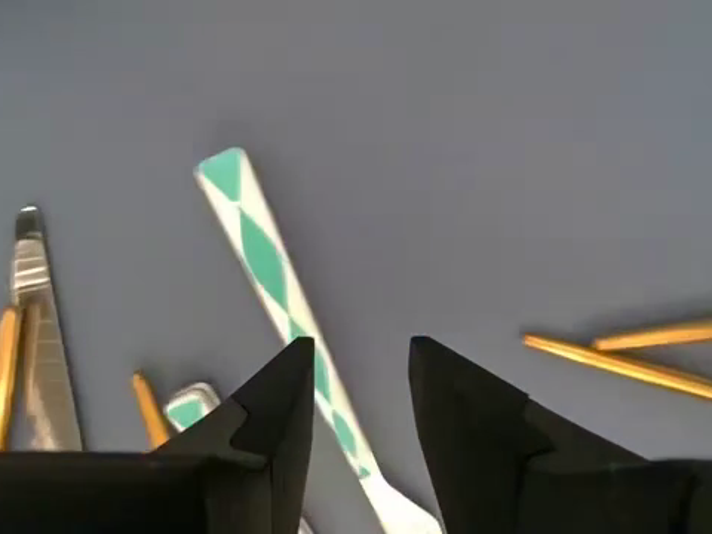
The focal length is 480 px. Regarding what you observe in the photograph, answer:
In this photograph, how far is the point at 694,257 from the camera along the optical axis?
0.567 ft

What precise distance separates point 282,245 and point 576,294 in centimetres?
10.2

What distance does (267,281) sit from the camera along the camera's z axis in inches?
6.11

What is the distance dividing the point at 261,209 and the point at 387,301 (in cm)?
5.2

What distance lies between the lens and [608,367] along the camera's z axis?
177 millimetres

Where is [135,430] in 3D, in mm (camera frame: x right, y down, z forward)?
(-80, 60, 168)

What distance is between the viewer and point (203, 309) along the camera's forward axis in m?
0.158

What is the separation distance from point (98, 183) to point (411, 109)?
0.099 metres

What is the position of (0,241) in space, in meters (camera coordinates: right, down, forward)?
(-0.113, -0.008, 0.143)

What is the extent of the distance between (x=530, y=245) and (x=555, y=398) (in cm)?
6.1

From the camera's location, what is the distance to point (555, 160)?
15.7 cm

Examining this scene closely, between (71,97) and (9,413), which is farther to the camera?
(9,413)

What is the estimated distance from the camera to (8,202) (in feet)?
0.460

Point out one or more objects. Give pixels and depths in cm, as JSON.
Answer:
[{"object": "green-and-white patterned handle", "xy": [267, 282], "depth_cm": 15.5}]

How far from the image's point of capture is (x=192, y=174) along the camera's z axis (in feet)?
0.474

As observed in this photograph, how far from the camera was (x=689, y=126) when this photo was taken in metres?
0.159
